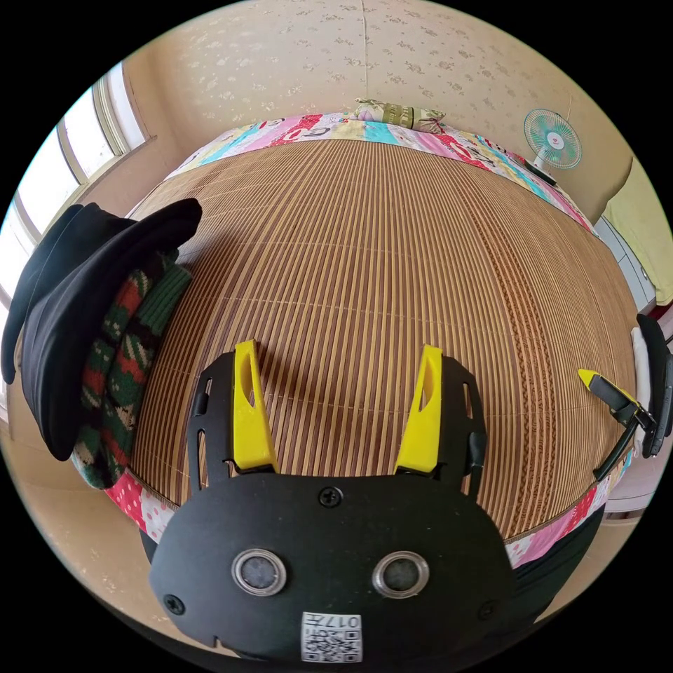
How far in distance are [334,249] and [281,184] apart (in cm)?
26.1

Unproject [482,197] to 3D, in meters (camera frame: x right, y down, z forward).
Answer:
(0.347, -0.354, 0.320)

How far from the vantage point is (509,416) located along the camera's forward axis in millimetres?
154

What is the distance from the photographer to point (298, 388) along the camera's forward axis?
0.18 metres

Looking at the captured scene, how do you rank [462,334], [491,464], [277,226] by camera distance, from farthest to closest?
[277,226] > [462,334] > [491,464]

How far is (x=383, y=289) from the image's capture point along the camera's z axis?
21.8cm

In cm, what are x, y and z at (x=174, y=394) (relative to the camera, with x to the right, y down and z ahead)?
(-18.8, 5.8, 17.4)

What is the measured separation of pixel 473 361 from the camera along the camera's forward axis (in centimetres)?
18.2

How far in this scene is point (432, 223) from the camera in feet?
0.88

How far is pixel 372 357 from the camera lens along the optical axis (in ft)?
0.62

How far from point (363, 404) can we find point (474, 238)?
0.32m

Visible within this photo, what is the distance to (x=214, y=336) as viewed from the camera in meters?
0.20

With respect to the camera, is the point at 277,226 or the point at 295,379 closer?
the point at 295,379

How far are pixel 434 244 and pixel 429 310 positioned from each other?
4.83 inches

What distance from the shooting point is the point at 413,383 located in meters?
0.18

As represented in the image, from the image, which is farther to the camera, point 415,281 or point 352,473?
point 415,281

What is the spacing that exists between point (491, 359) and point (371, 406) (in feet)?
0.48

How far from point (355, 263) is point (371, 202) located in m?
0.16

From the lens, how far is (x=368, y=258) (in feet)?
0.78

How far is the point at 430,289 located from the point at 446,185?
0.36 meters

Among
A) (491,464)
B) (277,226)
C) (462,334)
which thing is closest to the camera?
(491,464)

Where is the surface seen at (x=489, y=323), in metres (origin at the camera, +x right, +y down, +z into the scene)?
(0.183, -0.024, 0.198)
